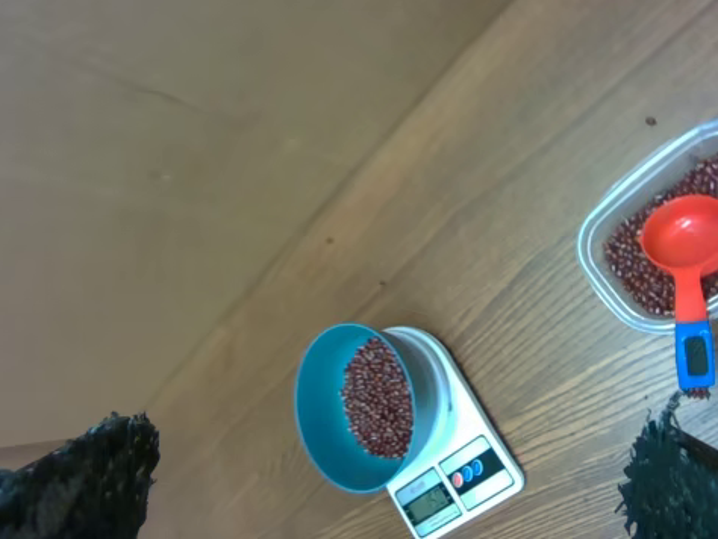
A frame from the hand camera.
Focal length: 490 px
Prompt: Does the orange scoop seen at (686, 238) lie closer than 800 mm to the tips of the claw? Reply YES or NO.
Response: YES

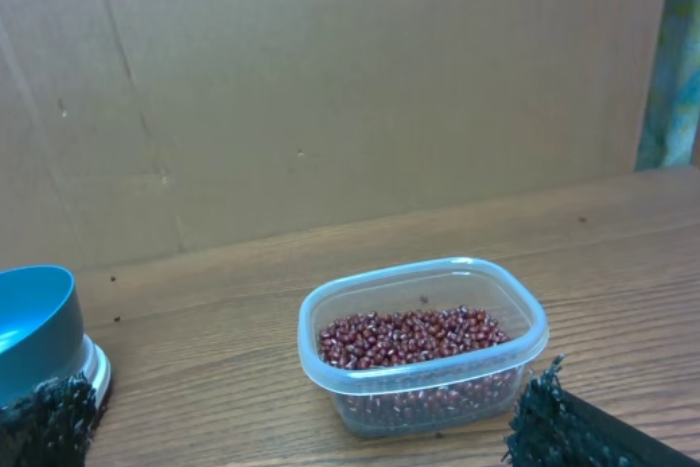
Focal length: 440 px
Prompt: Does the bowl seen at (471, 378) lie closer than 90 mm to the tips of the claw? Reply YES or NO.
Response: NO

